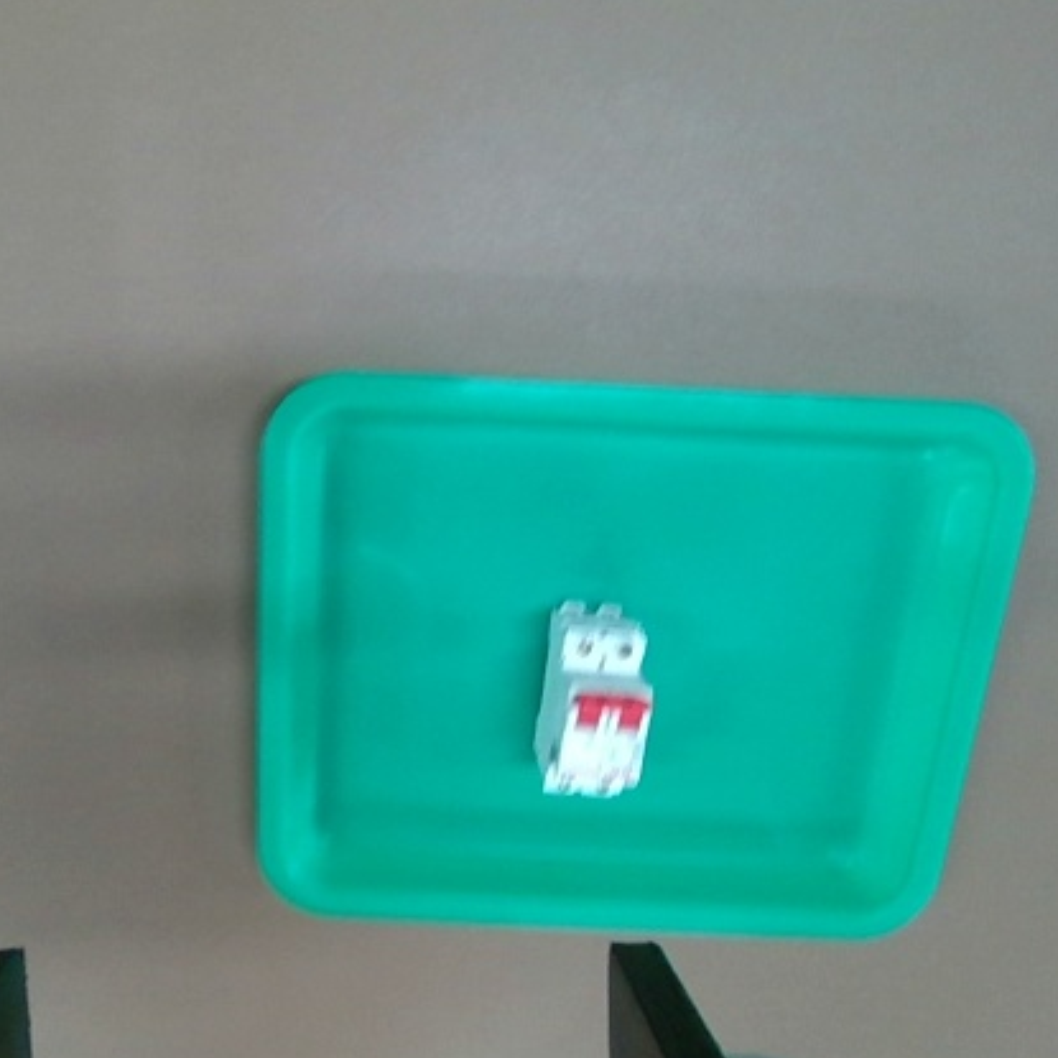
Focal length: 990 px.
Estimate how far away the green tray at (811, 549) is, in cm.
44.9
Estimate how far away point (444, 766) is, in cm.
49.2
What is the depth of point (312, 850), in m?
0.495
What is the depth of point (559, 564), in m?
0.462
